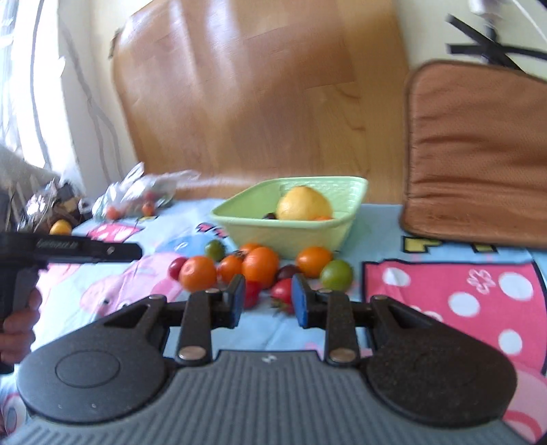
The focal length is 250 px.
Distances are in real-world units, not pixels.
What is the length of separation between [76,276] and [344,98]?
1.725 feet

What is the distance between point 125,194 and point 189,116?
0.24 meters

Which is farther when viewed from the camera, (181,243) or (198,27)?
(198,27)

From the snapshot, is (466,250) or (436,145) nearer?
(466,250)

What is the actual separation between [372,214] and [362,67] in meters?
0.23

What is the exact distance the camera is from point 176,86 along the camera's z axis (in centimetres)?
51.9

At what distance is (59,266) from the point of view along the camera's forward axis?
14.39 inches

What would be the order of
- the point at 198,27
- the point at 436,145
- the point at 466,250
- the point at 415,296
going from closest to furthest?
the point at 415,296, the point at 466,250, the point at 436,145, the point at 198,27

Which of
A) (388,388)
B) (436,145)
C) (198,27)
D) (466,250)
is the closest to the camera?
(388,388)

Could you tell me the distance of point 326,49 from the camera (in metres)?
0.33

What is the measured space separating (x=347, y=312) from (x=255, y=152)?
1.516ft

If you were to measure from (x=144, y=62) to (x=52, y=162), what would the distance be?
0.75 metres

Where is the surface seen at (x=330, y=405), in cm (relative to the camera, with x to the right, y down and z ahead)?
(1.2, 3.6, 3.9)

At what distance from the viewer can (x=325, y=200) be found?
295 mm

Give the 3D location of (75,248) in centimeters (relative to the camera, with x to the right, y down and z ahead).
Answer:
(-14.6, 2.2, 15.4)

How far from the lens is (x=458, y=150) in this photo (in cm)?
30.0

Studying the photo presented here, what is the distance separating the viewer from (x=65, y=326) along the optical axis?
0.22 meters

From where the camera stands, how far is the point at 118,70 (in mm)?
575

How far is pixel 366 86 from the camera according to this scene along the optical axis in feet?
1.12

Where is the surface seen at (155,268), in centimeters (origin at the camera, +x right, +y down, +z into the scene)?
(-14.8, 6.5, 31.1)

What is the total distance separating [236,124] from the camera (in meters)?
0.49

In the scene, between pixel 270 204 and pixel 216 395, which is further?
pixel 270 204

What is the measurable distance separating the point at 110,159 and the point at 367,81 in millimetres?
827
